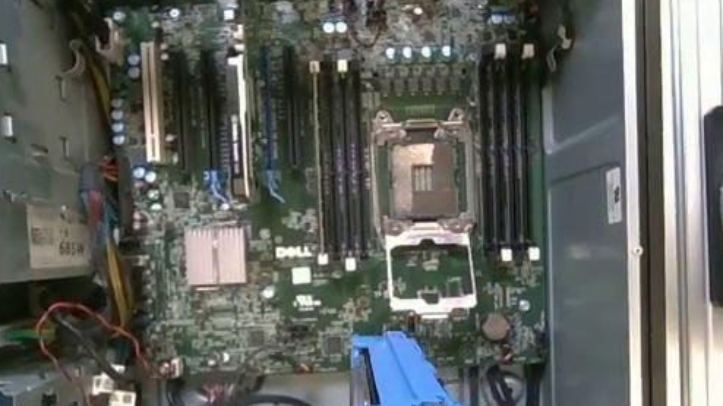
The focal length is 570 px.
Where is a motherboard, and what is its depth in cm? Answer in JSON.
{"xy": [328, 148], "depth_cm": 42.9}
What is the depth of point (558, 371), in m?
0.43
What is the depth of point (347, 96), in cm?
42.5
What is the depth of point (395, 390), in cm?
13.4
